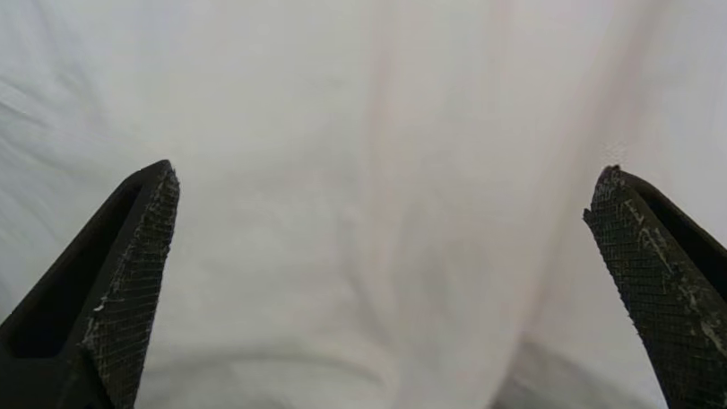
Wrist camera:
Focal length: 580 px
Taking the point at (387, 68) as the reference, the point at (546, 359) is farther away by 0.055 metres.
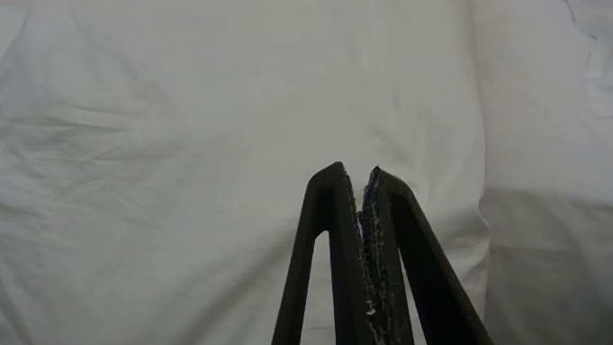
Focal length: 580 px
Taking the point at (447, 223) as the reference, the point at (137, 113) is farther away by 0.088 metres.
